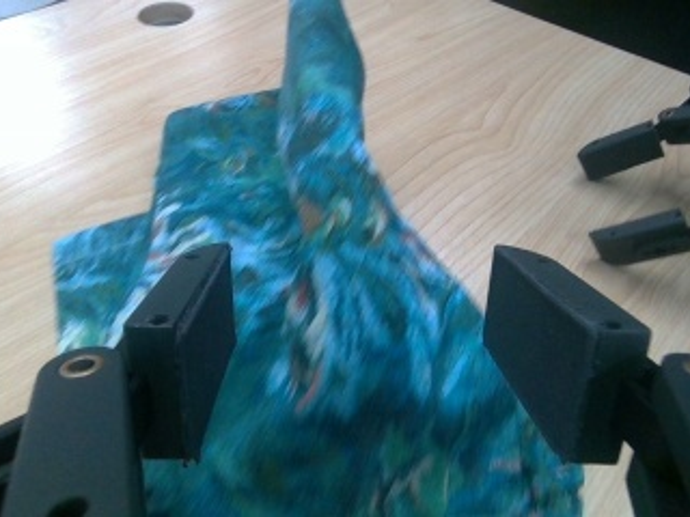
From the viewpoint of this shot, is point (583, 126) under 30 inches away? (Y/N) Y
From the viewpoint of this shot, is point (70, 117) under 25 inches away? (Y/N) Y
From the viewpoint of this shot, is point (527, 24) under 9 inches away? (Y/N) N
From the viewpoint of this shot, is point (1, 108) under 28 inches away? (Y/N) Y
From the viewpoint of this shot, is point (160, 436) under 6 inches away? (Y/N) Y
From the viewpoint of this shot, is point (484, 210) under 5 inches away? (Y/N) N
